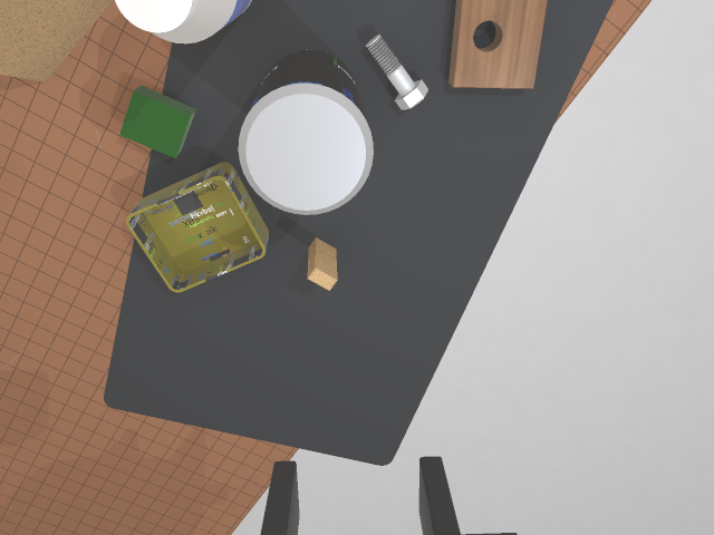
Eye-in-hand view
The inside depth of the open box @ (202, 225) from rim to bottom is 28 mm.
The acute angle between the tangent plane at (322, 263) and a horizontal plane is 90 degrees.
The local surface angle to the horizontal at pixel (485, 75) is 0 degrees.
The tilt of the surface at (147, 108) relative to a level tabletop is 0 degrees.
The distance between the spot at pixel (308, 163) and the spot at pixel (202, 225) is 167 mm.
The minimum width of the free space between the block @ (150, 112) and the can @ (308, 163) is 42 mm.
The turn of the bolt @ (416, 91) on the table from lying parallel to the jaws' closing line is 54 degrees.
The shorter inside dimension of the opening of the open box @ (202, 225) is 61 mm.
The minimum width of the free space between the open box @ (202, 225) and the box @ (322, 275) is 30 mm.
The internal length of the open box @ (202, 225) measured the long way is 71 mm.
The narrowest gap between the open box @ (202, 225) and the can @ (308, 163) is 37 mm.
